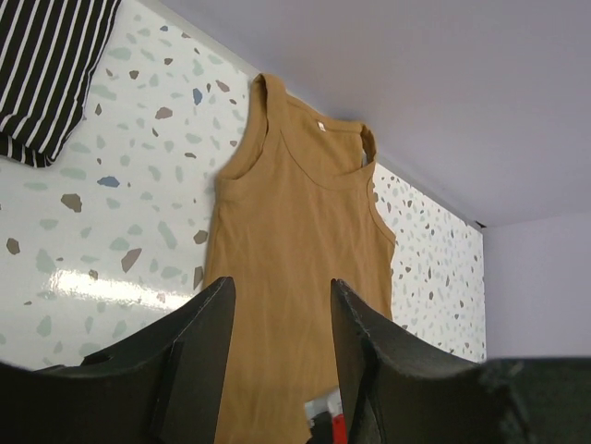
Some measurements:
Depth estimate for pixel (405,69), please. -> Its depth is about 48.5 centimetres.
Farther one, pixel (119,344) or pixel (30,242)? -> Pixel (30,242).
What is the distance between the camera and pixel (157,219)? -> The camera is 37.9 centimetres from pixel (157,219).
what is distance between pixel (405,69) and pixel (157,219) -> Estimated: 37.3 centimetres.
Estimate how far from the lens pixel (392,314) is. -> That's 62.6 centimetres.
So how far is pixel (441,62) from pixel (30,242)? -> That's roughly 49.7 centimetres.
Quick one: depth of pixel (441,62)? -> About 46.4 centimetres from the camera.
